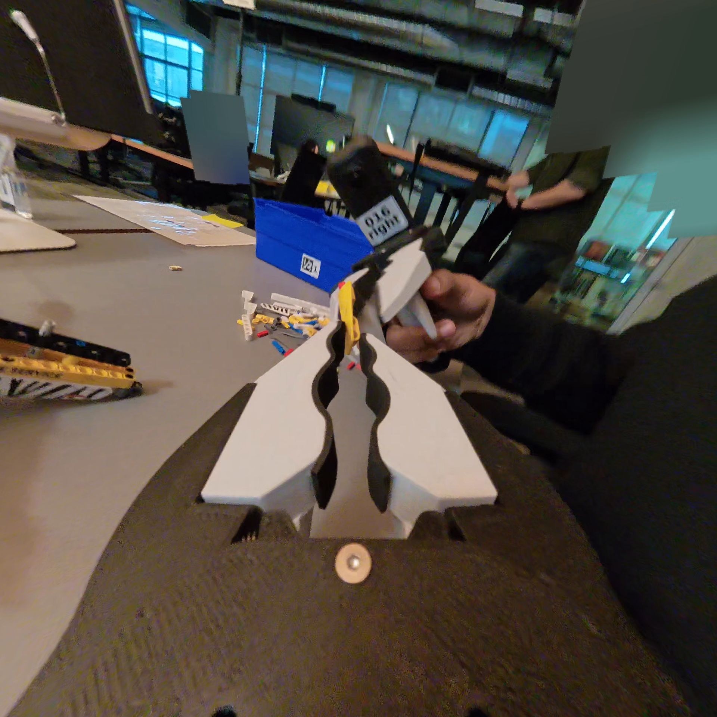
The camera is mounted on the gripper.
### From this vantage point, how far off is the thin yellow toy beam at <346, 310>? Give it in cm.
The thin yellow toy beam at <346, 310> sits about 14.6 cm away.

### Identify whichever of the grey table at <155, 310> and the surface at <159, 170> lies farther from the camera.
The surface at <159, 170> is farther.

### Is the surface at <423, 167> in front of the blue bin at <295, 240>, as seen from the camera? Yes or no?
No

### Quick sanity check: the surface at <133, 78> more than 30 cm out from the camera? Yes or no?
Yes

